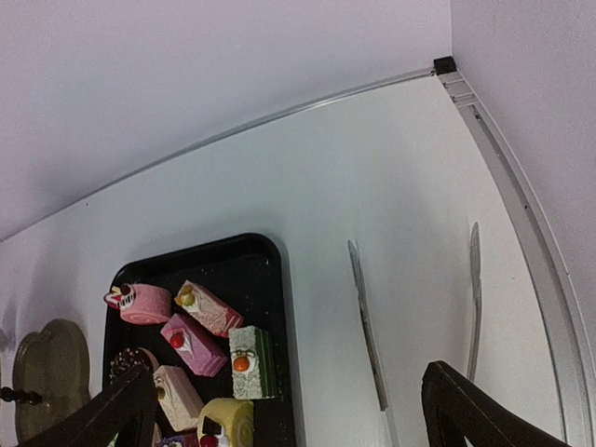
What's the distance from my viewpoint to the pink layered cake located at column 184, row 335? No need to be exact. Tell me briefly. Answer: Close to 28 centimetres.
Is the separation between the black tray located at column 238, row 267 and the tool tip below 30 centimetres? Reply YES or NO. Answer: YES
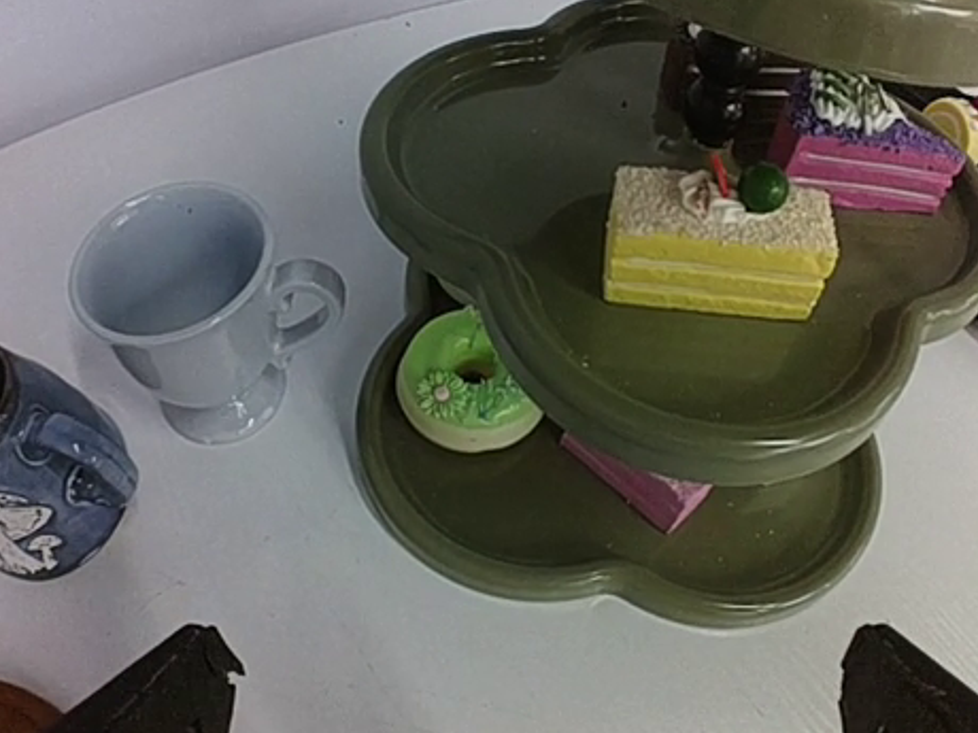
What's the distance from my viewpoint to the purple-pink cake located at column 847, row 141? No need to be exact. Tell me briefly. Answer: Close to 23 centimetres.
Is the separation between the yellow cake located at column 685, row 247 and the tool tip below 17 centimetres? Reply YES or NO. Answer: YES
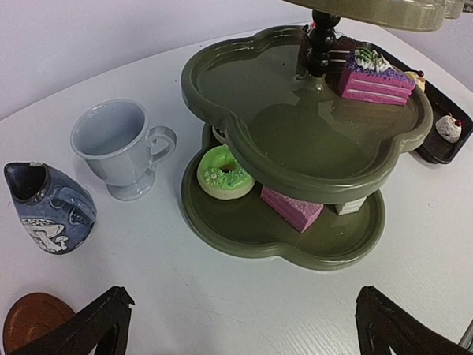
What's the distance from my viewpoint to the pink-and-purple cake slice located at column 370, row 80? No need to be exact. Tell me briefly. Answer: Close to 21 centimetres.
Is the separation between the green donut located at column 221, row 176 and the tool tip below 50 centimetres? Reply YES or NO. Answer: YES
